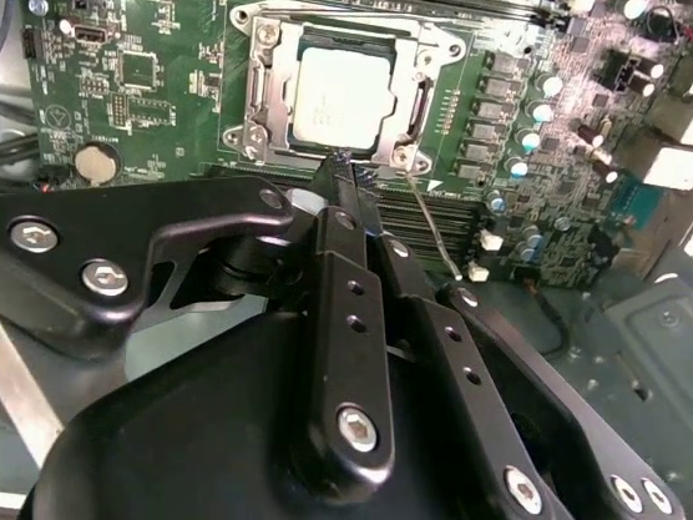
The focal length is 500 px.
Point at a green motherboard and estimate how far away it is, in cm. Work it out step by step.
Pixel: (527, 43)
Edge pixels: (36, 105), (653, 105)
Size in pixels = 653 − 36 = 617 px
Real size ≈ 28.9 cm
Distance from the camera = focal length × real size ÷ size in pixels = 500 × 28.9 ÷ 617 = 23.4 cm
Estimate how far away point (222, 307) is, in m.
0.109
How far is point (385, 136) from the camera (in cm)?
22.9
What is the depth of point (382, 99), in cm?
22.0
